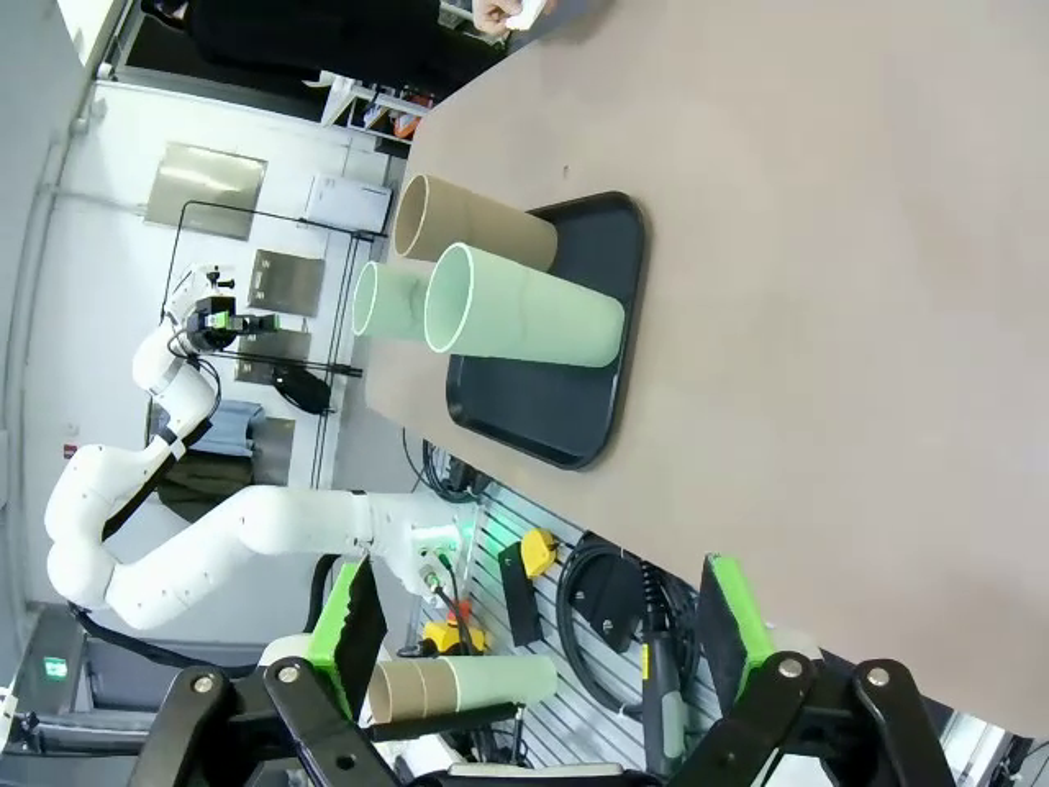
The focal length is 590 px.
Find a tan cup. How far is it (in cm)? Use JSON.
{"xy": [443, 213], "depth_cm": 53.5}
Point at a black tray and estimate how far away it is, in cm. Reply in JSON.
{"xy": [551, 410], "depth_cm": 59.7}
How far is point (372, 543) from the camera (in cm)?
95.9
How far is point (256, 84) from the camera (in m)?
3.469
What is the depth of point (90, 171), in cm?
301.7
